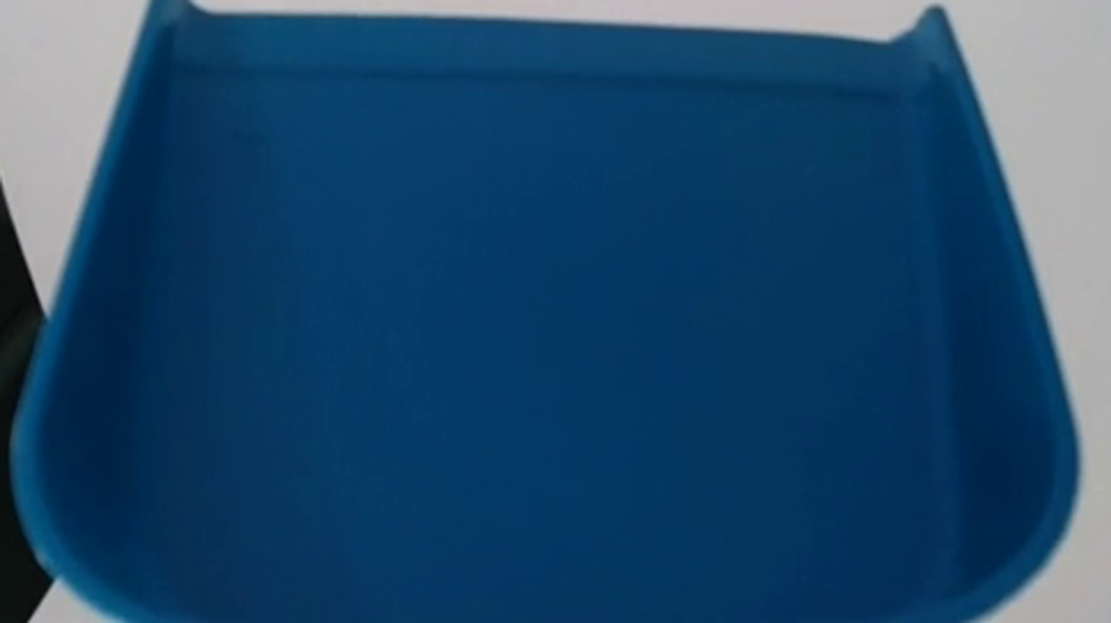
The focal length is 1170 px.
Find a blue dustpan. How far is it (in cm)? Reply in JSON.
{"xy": [548, 369], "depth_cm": 15.4}
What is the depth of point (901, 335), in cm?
15.5
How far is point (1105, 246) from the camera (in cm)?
57.2
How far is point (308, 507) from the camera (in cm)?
14.5
